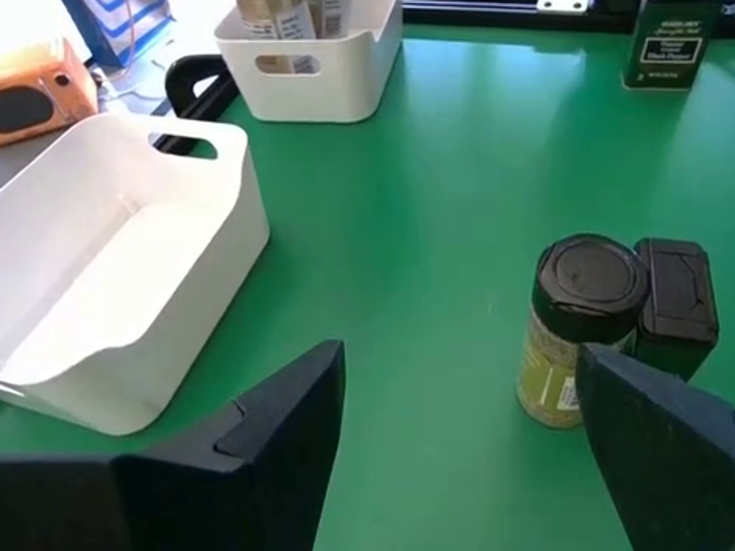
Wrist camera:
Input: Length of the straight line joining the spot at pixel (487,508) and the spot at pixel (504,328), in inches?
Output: 4.1 inches
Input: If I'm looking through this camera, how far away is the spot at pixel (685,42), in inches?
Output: 15.7 inches
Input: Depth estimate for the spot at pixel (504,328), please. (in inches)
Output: 11.9 inches
